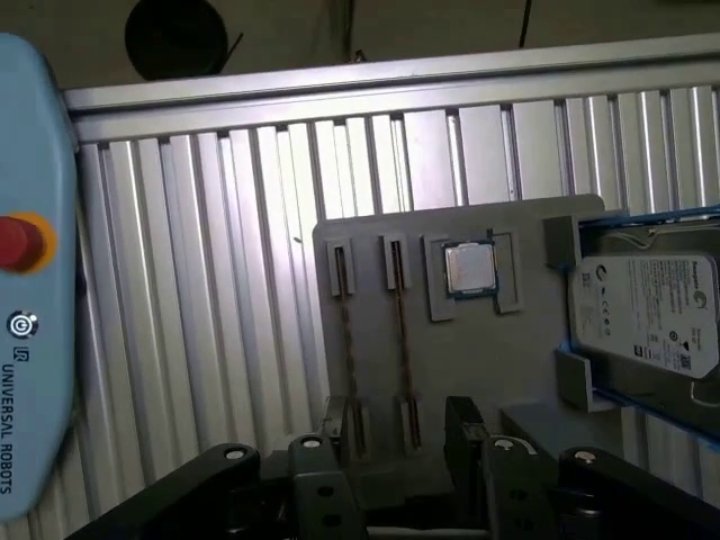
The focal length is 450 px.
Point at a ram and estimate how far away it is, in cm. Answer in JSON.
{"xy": [402, 339], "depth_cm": 30.4}
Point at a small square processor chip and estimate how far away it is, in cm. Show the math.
Pixel: (469, 269)
Endpoints: (468, 243), (472, 295)
Apparent size = sqrt((472 - 468)^2 + (295 - 243)^2) = 52 px
Actual size: about 3.5 cm
Depth = focal length * actual size / apparent size = 450 * 3.5 / 52 = 30.3 cm
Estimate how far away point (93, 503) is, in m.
0.30
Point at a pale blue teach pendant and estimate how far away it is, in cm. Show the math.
Pixel: (34, 282)
Endpoints: (38, 53), (38, 496)
Apparent size = 496 - 53 = 443 px
Actual size: about 27.1 cm
Depth = focal length * actual size / apparent size = 450 * 27.1 / 443 = 27.5 cm
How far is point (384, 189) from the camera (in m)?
0.31
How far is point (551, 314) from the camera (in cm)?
31.2
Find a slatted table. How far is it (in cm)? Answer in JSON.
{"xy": [204, 282], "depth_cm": 30.4}
